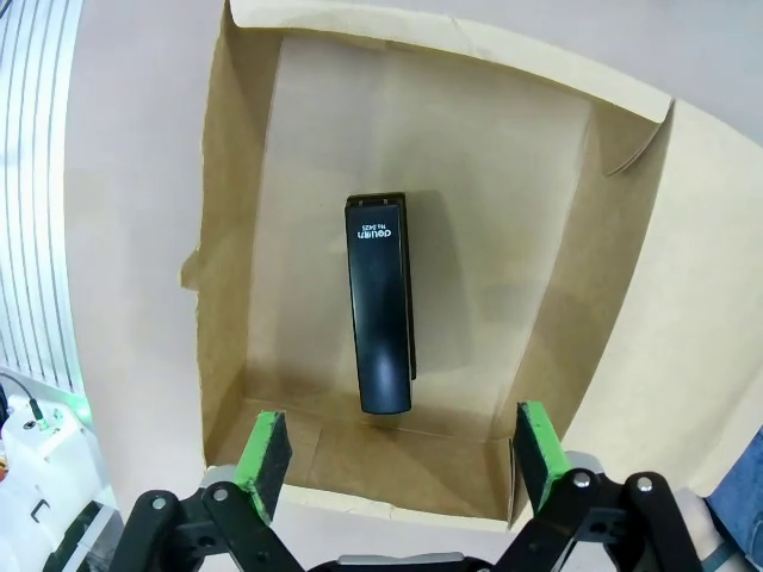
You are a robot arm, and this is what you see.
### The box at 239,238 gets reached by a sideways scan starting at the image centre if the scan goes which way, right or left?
Left.

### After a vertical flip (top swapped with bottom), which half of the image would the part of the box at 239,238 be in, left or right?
Left.

